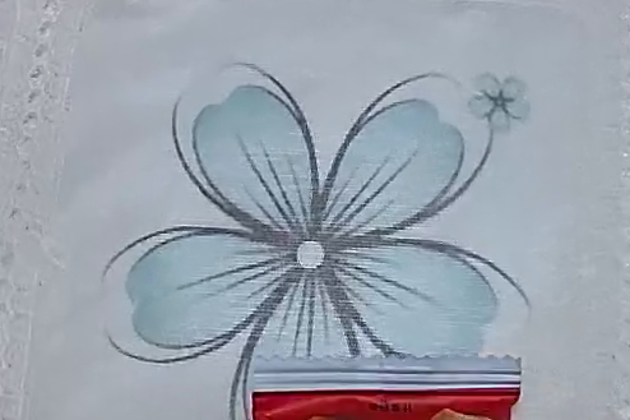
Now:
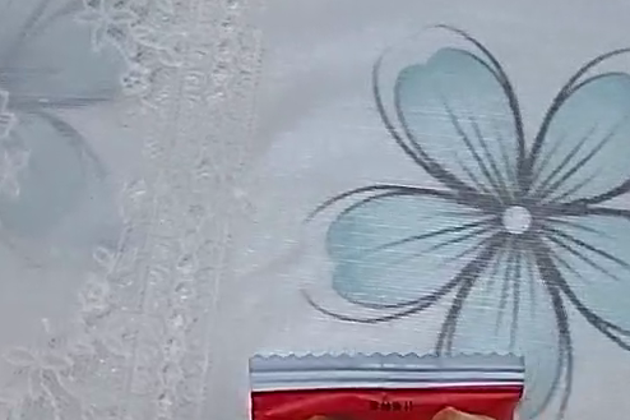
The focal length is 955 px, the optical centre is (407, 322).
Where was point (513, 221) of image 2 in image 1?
[306, 256]
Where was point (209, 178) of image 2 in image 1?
[20, 227]
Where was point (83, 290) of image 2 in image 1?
out of view
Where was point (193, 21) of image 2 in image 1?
[5, 72]
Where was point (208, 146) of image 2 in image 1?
[18, 195]
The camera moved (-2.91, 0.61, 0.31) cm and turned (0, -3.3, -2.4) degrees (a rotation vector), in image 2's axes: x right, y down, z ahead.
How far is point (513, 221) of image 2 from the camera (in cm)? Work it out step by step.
In image 1: (306, 256)
Lens distortion: small
Without the rotation = (306, 256) rotated by (0, 3.3, 2.4) degrees = (364, 253)
Shift in x = 364 - 513 = -149 px
Pixels from centre = 364 - 407 = -43 px
Depth = (focal length * move right - pixels from centre * move ahead) / shift = (955 * (-2.91) - (-43) * 0.31) / (-149) = (-2779.05 - (-13.33)) / (-149) = -2765.72 / (-149) = 18.6 cm
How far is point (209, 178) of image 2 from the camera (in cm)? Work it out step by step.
In image 1: (20, 227)
Lens distortion: too large to triangulate
Depth by eye ~ 18.7 cm
